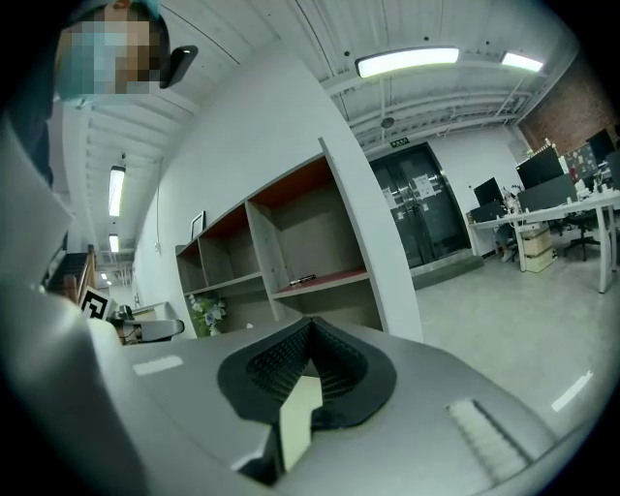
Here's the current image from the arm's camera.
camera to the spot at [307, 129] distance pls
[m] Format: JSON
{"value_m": 0.462}
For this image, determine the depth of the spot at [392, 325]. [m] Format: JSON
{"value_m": 0.372}
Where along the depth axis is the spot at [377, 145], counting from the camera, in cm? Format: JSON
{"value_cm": 237.0}
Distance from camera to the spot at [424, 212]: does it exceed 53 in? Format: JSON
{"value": true}
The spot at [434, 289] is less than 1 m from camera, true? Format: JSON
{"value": false}
